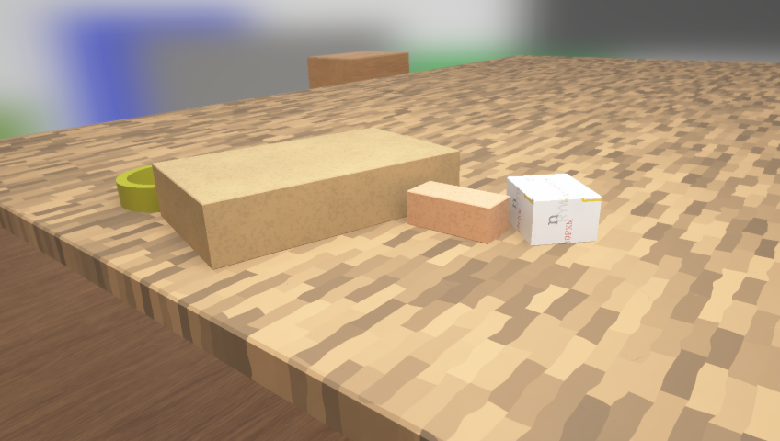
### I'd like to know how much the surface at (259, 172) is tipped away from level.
0°

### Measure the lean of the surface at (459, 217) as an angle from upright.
0°

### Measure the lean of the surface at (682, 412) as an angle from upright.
90°

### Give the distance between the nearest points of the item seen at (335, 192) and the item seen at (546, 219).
5.6 centimeters

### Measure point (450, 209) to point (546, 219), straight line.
7.4 centimeters

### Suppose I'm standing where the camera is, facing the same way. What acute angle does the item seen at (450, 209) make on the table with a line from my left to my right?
38°

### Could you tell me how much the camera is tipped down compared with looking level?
21°

